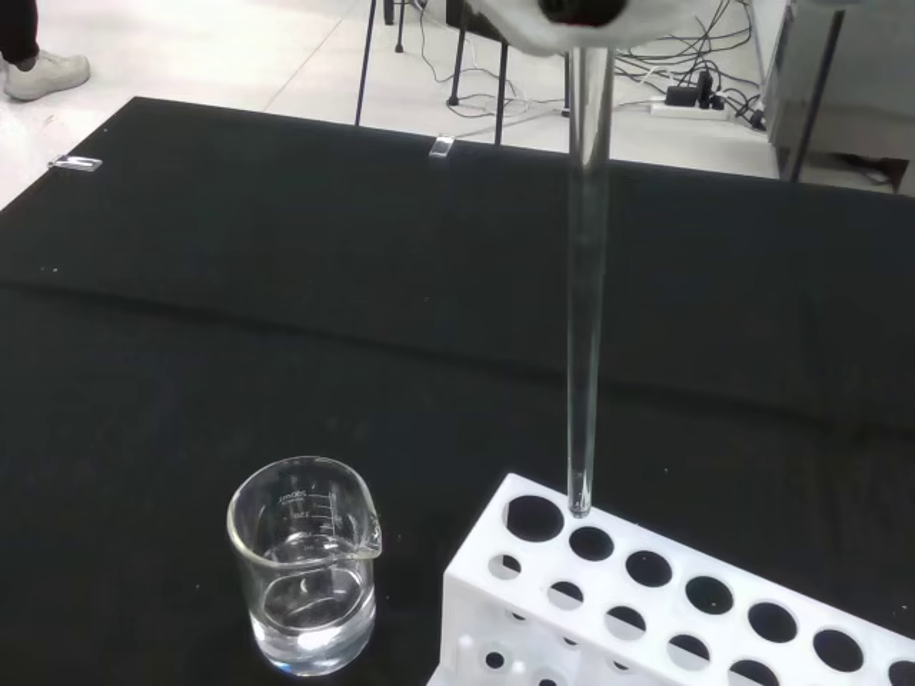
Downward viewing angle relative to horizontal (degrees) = 41
